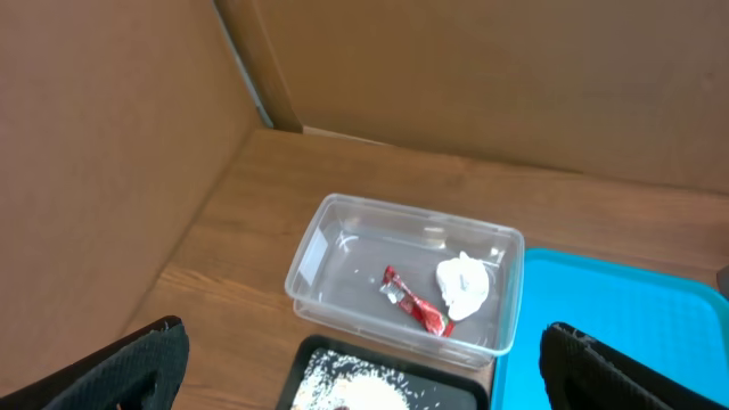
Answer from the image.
Check whether point (612, 368) lies at a greater depth than point (442, 147).
Options: Yes | No
Answer: No
Distance from point (263, 60) to point (612, 368)?
Options: 55.3 centimetres | 80.7 centimetres | 117.8 centimetres | 37.9 centimetres
Answer: 80.7 centimetres
Check whether point (418, 141) lies at a greater depth than point (525, 272).
Options: No | Yes
Answer: Yes
